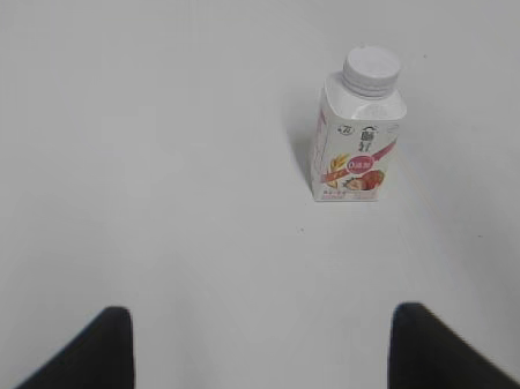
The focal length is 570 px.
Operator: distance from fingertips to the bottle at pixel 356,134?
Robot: Around 11.4 inches, I'd say.
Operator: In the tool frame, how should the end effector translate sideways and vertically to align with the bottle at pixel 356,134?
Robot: Go 2.7 inches right and 1.4 inches down.
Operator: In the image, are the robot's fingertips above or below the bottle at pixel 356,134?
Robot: The robot's fingertips appear below the bottle at pixel 356,134 in the image.
